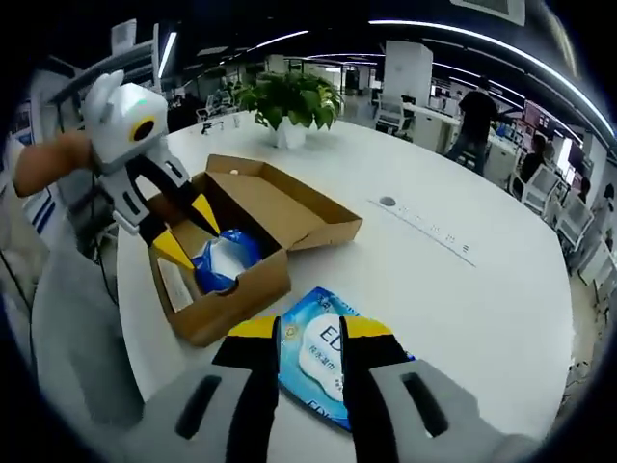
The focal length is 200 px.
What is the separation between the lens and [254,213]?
277mm

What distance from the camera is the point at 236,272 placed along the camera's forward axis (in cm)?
23.9

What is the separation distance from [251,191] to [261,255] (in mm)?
154

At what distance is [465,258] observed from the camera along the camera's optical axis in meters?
0.313

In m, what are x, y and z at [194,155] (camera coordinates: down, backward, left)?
(-0.309, -0.732, 0.493)

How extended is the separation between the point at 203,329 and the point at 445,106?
567.4cm

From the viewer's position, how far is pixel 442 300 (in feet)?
0.835

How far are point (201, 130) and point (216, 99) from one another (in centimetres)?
524.5

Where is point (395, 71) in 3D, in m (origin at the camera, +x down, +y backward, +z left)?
(-4.043, -3.748, -2.241)

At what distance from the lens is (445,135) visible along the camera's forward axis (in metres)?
2.364

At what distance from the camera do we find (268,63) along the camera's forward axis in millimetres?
4878

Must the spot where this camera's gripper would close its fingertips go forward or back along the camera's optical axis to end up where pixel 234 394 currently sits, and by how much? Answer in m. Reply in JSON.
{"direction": "back", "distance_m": 0.086}

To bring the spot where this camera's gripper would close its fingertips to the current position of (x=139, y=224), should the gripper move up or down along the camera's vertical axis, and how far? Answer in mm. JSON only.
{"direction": "up", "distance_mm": 59}

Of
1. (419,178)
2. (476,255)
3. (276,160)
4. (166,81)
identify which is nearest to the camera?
(476,255)

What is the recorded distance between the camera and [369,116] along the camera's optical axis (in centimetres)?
413.5

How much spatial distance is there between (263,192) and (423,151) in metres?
0.752

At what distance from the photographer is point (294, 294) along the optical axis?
0.909 ft

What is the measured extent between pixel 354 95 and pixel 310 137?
17.683ft

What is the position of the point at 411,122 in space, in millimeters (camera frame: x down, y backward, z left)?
(-1680, -2614, -1617)

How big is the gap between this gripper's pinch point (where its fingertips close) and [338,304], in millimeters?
102

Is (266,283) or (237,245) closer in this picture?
(266,283)

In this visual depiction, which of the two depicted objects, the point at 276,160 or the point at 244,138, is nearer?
the point at 276,160

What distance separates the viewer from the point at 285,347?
186mm

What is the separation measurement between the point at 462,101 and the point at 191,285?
2.867 meters

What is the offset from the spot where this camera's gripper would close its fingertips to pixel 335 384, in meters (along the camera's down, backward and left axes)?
(0.096, -0.025, -0.014)

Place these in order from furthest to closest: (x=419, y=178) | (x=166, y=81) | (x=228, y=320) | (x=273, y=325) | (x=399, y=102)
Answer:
(x=166, y=81), (x=399, y=102), (x=419, y=178), (x=228, y=320), (x=273, y=325)
